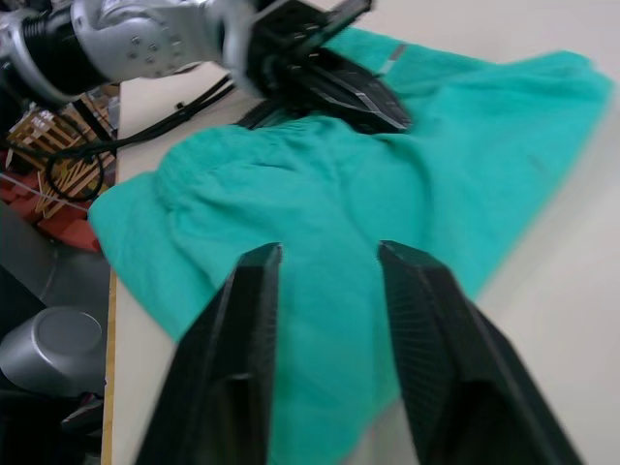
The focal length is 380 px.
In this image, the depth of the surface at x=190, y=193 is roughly 18 centimeters.
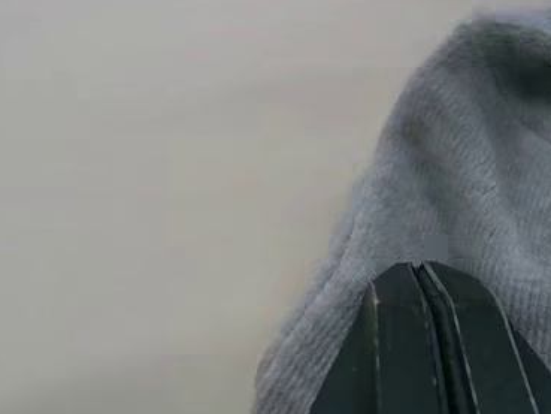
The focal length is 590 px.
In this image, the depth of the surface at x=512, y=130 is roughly 11 centimeters.
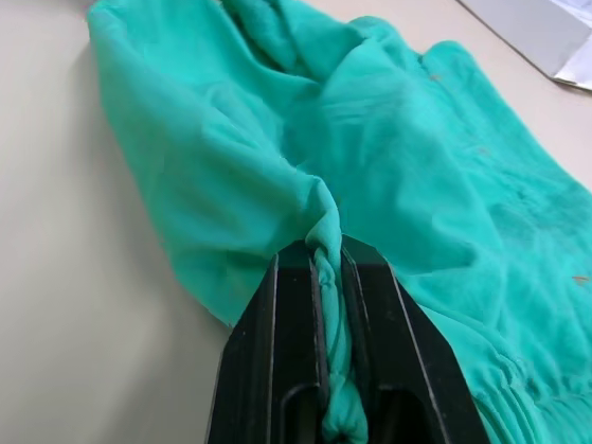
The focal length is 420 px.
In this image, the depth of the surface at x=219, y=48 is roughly 23 centimeters.
